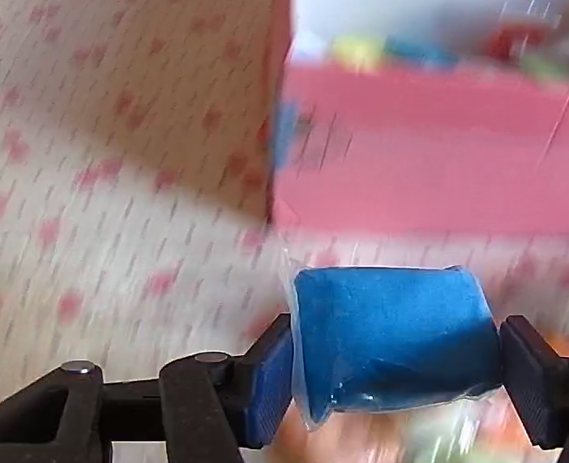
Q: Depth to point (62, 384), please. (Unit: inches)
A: About 3.7 in
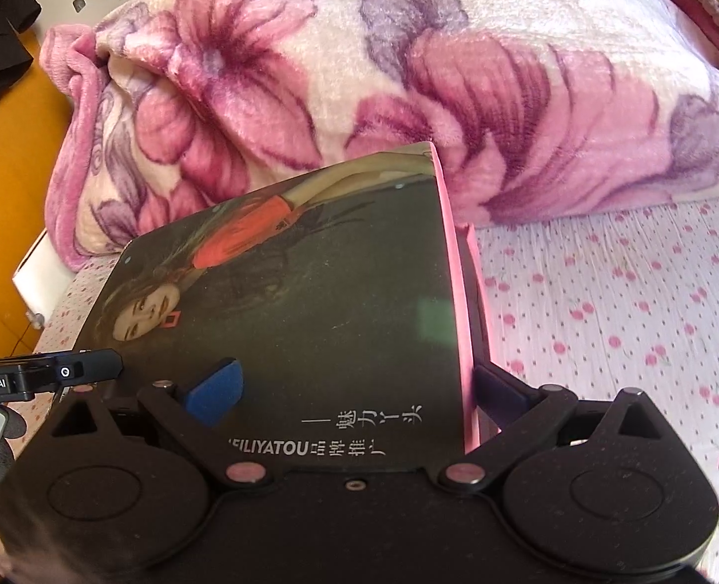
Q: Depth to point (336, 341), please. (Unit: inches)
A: About 5.4 in
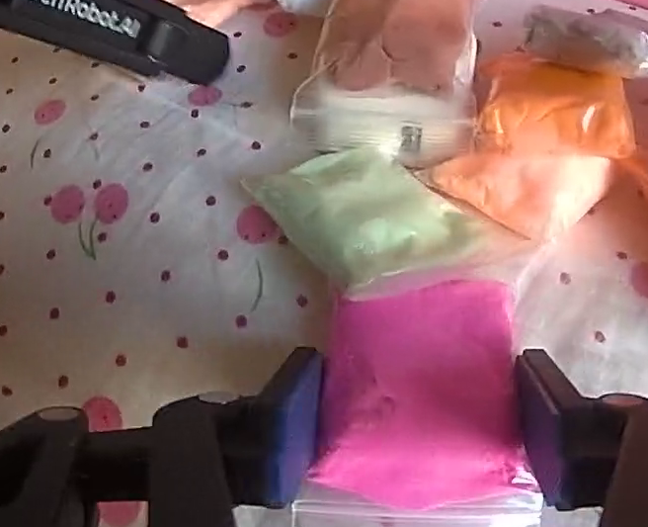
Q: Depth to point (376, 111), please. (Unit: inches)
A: About 7.3 in
